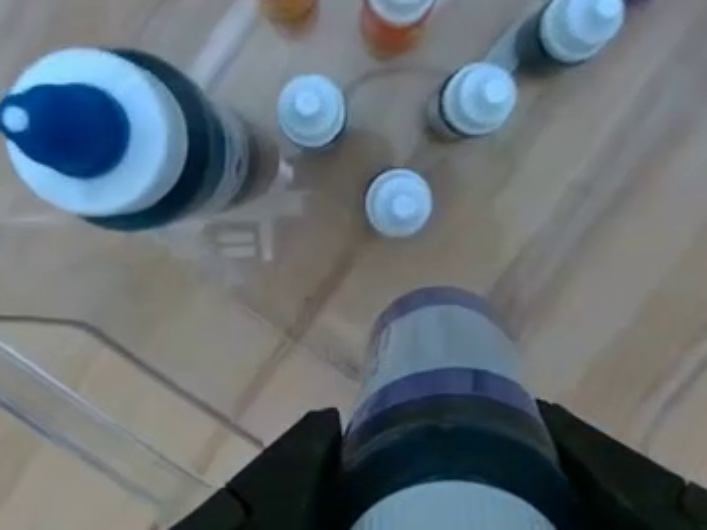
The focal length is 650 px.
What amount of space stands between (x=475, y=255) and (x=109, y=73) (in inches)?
5.68

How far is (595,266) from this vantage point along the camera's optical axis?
0.225 meters

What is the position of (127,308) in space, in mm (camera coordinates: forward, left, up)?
(228, 79, -15)

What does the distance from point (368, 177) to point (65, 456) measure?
0.150 meters

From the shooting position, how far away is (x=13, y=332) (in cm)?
22.9

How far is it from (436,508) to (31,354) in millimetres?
206

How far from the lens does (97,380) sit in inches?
9.13

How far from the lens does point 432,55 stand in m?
0.214

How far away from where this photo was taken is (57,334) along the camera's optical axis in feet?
0.752

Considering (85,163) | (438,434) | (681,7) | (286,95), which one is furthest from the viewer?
(681,7)

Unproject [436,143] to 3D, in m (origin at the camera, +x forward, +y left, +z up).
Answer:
(0.218, -0.028, 0.040)

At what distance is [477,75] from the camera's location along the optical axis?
0.166 m

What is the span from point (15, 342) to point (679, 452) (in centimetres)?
24.5

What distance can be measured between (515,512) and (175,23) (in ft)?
0.646

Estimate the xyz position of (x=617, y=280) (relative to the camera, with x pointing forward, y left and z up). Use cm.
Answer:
(22.5, -9.2, -0.5)

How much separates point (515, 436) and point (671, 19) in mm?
191

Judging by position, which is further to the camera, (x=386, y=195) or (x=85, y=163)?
(x=386, y=195)

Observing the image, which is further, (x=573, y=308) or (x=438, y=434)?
(x=573, y=308)

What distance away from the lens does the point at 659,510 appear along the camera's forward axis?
6.6 centimetres

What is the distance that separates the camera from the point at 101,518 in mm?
239

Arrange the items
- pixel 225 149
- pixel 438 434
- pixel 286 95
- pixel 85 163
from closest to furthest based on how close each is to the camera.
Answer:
pixel 438 434 < pixel 85 163 < pixel 225 149 < pixel 286 95

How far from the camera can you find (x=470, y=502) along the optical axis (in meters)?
0.066

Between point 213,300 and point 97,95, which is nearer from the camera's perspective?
point 97,95
